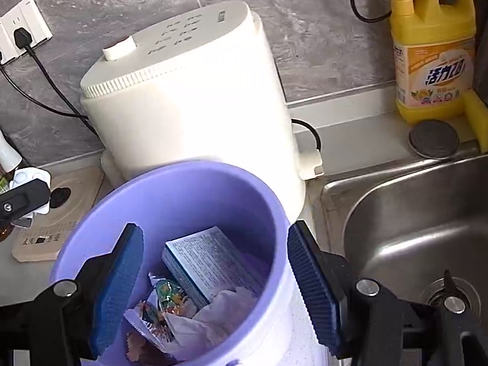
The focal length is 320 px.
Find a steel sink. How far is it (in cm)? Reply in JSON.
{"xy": [466, 241], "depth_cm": 38.0}
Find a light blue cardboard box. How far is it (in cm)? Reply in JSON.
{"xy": [208, 264], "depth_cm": 25.4}
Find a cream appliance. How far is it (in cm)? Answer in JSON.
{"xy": [193, 107], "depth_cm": 26.6}
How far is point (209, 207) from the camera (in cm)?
29.3
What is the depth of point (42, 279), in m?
0.443
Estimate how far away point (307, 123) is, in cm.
51.0
